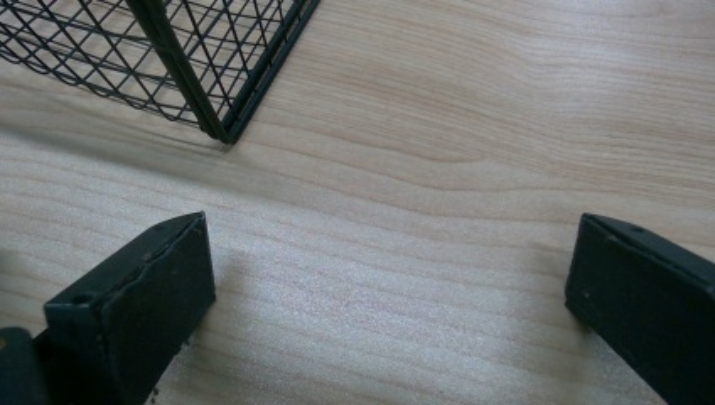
How far is the surface at x=459, y=189 from the surface at x=710, y=120, in centimeters? Return JSON.
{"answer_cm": 9.0}
From this vantage point, how far off is the surface at x=464, y=373, in centimeters? Return JSON.
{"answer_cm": 8.7}
Where along the depth axis is the surface at x=459, y=189, counting from the camera, in centimeters? Return JSON.
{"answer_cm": 10.9}
Give me the depth of the surface at x=710, y=120. In centimeters, please. Return JSON.
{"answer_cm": 12.0}
The surface at x=709, y=140 or the surface at x=650, y=346, which one's closer? Return JSON.
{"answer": "surface at x=650, y=346"}
depth of the surface at x=430, y=189
In centimeters, please. Return JSON.
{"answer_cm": 10.9}
Estimate the camera's range to the surface at x=668, y=142. In centimeters, please. Return JSON.
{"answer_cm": 11.7}
